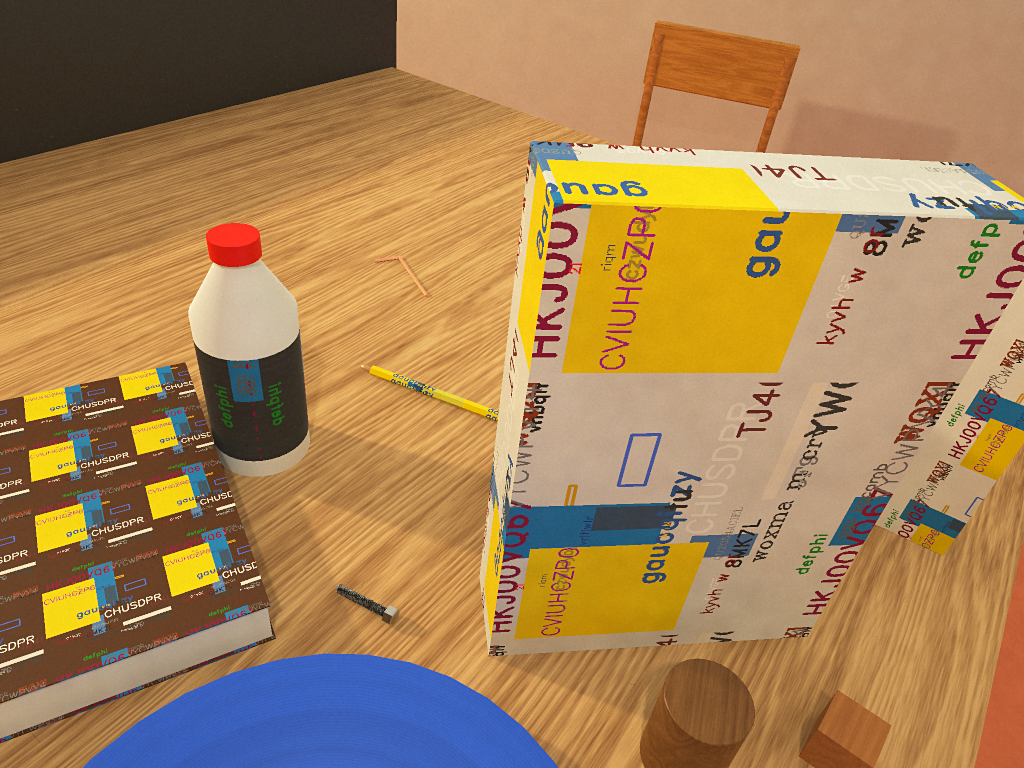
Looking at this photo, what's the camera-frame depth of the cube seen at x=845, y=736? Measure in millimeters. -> 380
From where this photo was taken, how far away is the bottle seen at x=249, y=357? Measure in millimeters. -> 455
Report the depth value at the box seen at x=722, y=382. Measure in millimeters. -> 316
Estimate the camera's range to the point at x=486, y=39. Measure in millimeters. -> 2959
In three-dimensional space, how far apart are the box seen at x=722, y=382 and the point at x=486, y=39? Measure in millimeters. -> 2981
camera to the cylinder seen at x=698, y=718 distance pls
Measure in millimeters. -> 351
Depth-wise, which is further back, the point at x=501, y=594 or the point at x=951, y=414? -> point at x=951, y=414
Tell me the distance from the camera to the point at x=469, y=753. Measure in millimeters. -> 371
